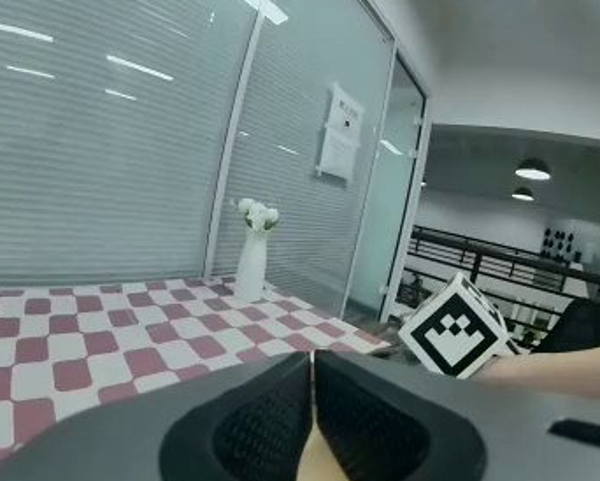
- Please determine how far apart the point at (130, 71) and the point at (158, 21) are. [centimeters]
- 18.0 centimeters
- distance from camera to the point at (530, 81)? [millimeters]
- 1702 millimeters
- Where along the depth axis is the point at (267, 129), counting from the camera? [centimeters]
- 99.4 centimeters
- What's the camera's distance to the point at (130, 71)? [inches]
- 23.0 inches
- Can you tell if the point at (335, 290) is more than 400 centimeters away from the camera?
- no
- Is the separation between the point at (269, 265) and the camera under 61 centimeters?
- no
